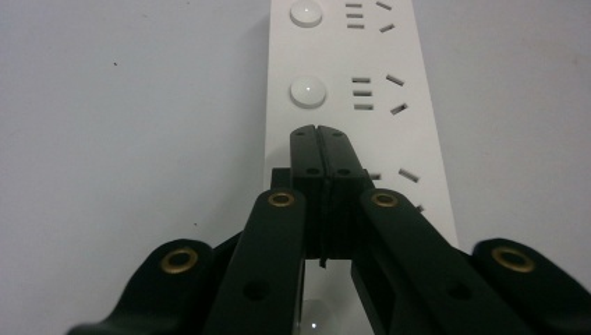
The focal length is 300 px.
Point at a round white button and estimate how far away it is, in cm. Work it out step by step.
Pixel: (304, 17)
Endpoints: (290, 13), (321, 13)
Apparent size = 321 - 290 = 31 px
Physical size ≈ 1.4 cm
Depth = focal length * physical size / apparent size = 300 * 1.4 / 31 = 13.5 cm
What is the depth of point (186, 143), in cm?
14.9
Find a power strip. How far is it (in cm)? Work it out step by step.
Pixel: (347, 85)
Endpoints: (266, 122), (434, 122)
Apparent size = 434 - 266 = 168 px
Physical size ≈ 6.8 cm
Depth = focal length * physical size / apparent size = 300 * 6.8 / 168 = 12.1 cm
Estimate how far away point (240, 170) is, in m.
0.144
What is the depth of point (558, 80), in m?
0.172
